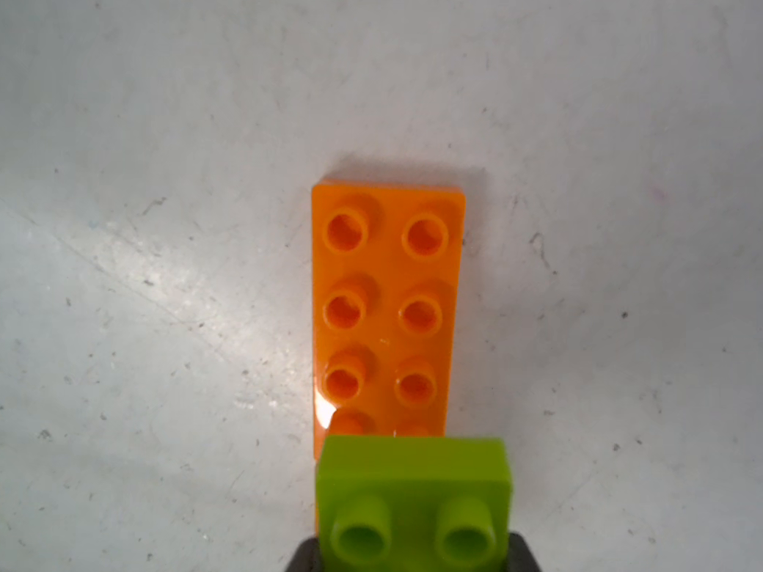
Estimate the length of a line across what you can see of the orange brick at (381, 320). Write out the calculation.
Real size: about 3.1 cm
Endpoints: (314, 320), (454, 320)
Apparent size = 454 - 314 = 140 px
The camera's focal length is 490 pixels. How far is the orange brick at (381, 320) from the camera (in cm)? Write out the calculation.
Depth = focal length * real size / apparent size = 490 * 3.1 / 140 = 10.8 cm
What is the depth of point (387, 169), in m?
0.109
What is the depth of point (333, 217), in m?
0.102
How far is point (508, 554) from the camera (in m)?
0.087
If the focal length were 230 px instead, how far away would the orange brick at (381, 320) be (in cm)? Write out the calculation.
Depth = focal length * real size / apparent size = 230 * 3.1 / 140 = 5.1 cm
